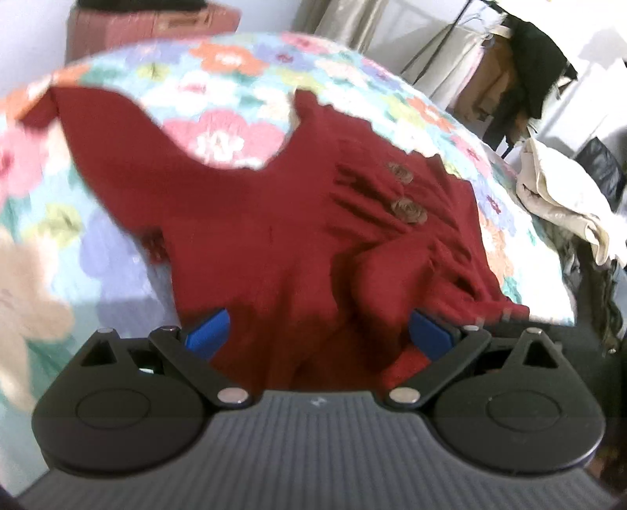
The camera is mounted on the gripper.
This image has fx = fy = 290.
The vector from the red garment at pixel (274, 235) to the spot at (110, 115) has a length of 26.2 centimeters.
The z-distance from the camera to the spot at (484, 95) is 97.3 centimeters.
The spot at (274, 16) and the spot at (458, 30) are 82.9 centimeters apart.
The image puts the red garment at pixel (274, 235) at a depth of 25.1 centimeters.
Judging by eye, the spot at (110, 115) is 26.5 centimeters from the camera.
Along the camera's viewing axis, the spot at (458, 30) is 88.6 centimeters out.
